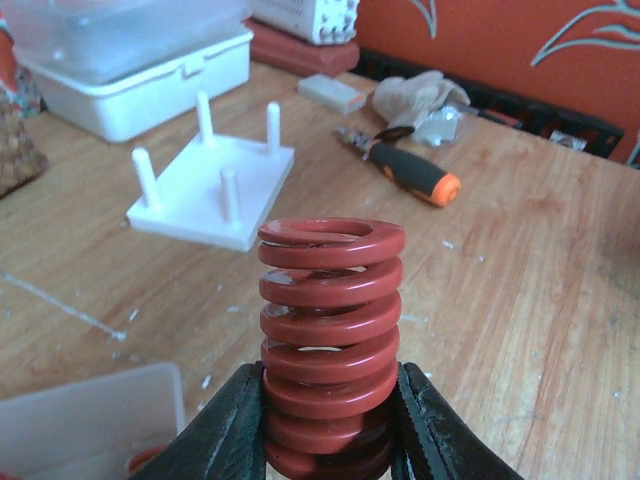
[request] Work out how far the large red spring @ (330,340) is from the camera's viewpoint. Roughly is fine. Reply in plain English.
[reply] Looks like 0.07 metres.
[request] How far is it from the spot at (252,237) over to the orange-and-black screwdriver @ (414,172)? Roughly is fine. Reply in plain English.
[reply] It comes to 0.19 metres.
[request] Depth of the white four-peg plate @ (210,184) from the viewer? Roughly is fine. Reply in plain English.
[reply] Maybe 0.40 metres.
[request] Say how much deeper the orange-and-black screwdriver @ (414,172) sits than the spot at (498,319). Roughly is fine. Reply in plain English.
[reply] 0.09 metres farther.
